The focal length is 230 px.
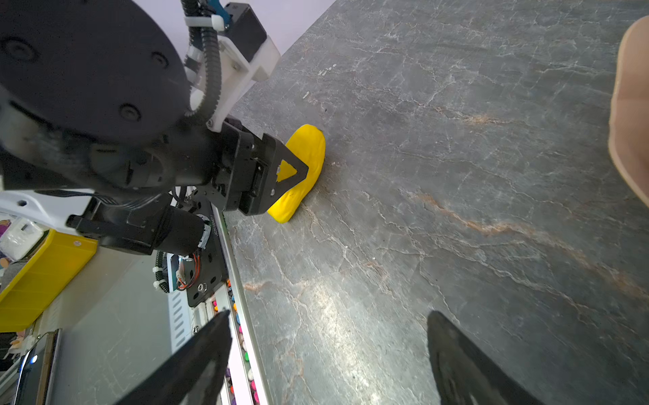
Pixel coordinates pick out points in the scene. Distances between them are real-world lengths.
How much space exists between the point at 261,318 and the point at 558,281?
28.5cm

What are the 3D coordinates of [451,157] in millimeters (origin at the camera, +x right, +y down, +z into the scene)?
(132, -38, 243)

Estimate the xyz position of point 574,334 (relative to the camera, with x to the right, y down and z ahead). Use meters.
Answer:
(0.171, 0.091, 0.157)

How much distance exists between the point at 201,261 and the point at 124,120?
1.019 feet

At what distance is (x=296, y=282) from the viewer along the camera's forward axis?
10.67 inches

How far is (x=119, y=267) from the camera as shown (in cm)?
46.9

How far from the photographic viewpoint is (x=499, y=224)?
0.201 meters

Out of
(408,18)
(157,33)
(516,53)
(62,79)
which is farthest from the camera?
(408,18)

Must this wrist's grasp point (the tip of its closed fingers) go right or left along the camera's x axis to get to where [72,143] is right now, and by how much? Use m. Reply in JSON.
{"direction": "left", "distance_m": 0.097}

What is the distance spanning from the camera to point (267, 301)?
28.0 cm

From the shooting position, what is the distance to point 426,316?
0.655 feet

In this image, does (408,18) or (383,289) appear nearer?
(383,289)

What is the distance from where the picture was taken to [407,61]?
32.6 cm

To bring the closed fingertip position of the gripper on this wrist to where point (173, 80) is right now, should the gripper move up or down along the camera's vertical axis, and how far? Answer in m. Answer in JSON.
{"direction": "up", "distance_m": 0.100}

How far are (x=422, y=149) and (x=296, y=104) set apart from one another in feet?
0.799

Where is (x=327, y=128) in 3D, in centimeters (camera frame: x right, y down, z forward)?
(0.0, -9.6, 34.8)

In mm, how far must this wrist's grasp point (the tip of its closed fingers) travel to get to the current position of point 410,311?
144

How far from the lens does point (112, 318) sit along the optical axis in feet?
1.354

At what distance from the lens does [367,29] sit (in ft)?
1.297

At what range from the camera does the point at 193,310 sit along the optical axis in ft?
1.079

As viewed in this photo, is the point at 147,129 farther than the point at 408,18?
No

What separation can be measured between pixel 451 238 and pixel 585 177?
0.369 feet

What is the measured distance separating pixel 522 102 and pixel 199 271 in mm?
452

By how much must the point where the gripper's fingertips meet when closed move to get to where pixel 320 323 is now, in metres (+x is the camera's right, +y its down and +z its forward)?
(-0.007, 0.077, 0.146)

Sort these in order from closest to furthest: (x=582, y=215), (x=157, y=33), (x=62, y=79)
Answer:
(x=62, y=79), (x=157, y=33), (x=582, y=215)

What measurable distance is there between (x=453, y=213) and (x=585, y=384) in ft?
0.432

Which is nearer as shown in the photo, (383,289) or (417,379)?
(417,379)
